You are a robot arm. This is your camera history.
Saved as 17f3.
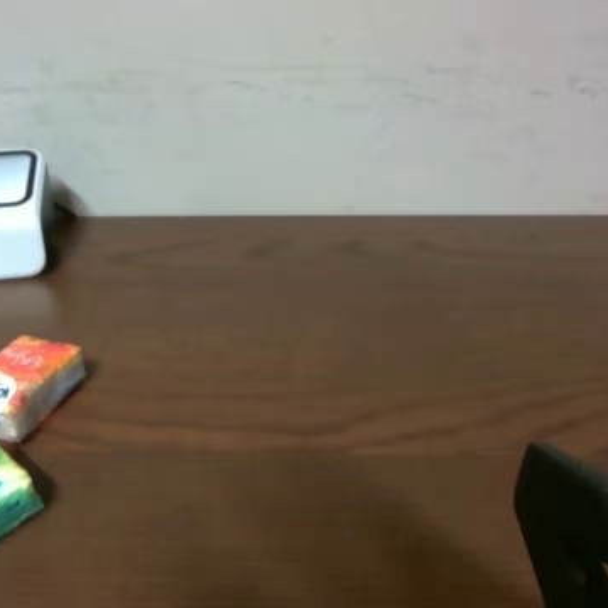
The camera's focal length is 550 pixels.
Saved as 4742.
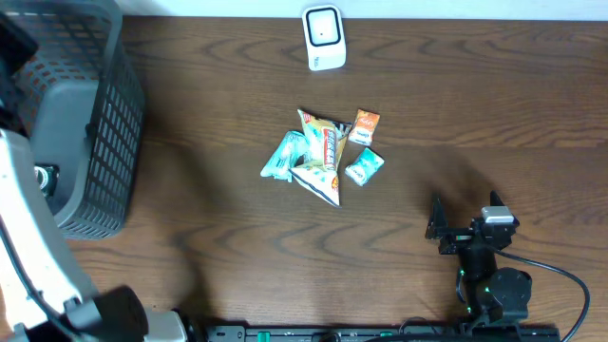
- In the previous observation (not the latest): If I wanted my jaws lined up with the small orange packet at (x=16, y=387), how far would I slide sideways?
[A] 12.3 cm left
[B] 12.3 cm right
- [A]
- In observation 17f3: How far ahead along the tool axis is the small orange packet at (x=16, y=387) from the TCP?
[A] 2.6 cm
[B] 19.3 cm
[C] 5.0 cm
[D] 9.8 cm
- [B]
